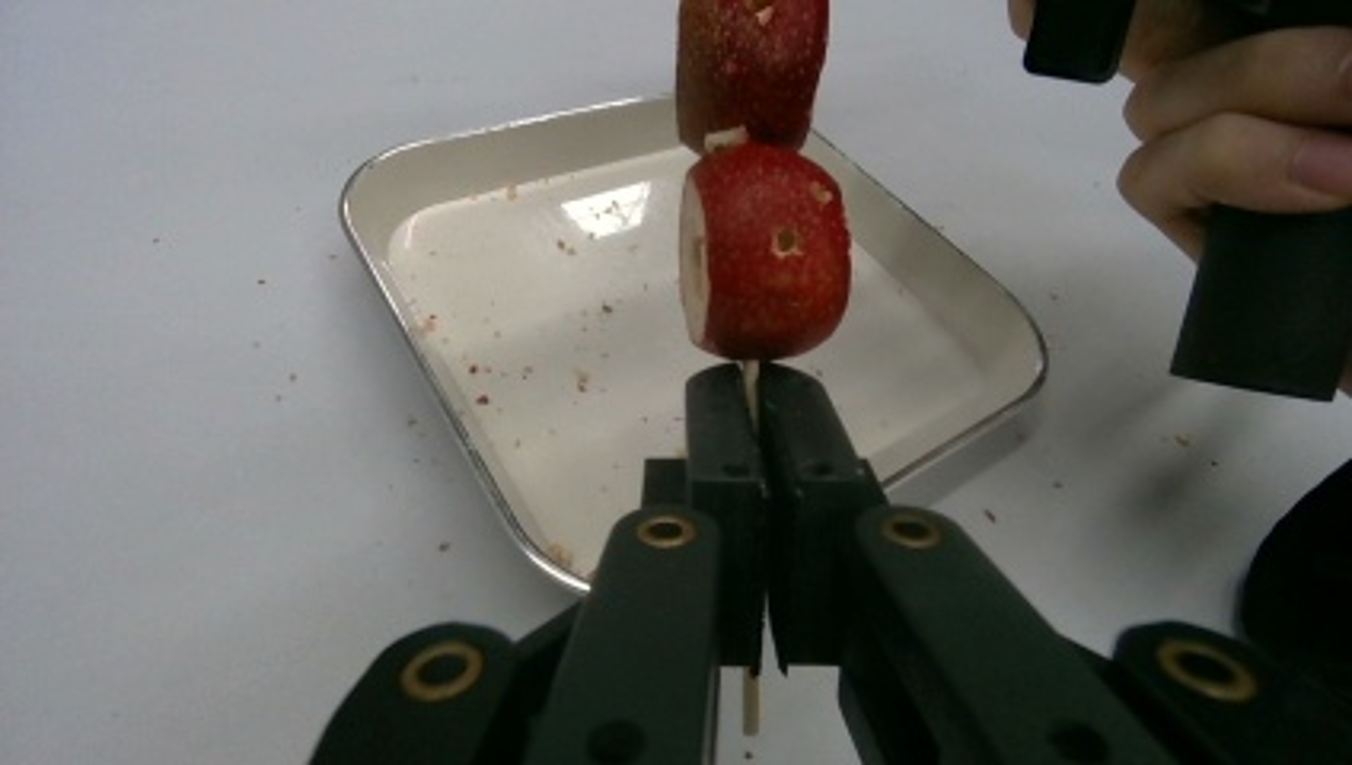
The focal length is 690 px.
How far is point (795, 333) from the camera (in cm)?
9.3
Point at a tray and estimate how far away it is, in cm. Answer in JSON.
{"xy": [508, 221], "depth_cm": 20.4}
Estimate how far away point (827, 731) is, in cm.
13.0
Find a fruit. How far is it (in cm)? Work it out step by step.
Position in the image: (763, 205)
Endpoints: (765, 148), (765, 358)
Span in the image = 358 - 148 = 210 px
True span ≈ 2.8 cm
Distance from the camera = focal length · true span / span in the image = 690 · 2.8 / 210 = 9.2 cm
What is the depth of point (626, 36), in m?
0.30
